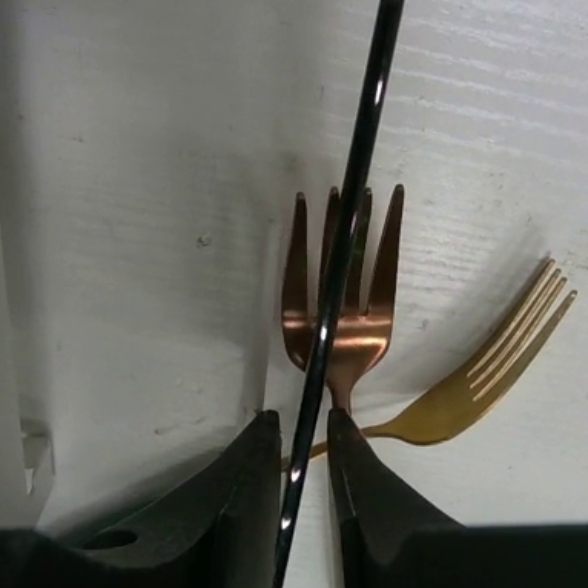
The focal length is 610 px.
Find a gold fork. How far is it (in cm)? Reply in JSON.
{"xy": [493, 376], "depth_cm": 16.3}
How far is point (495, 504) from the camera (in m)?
0.200
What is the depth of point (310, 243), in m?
0.140
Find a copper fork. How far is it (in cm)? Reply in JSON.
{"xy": [363, 333], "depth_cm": 14.1}
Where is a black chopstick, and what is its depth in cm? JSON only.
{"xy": [344, 264], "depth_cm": 12.6}
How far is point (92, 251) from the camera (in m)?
0.139
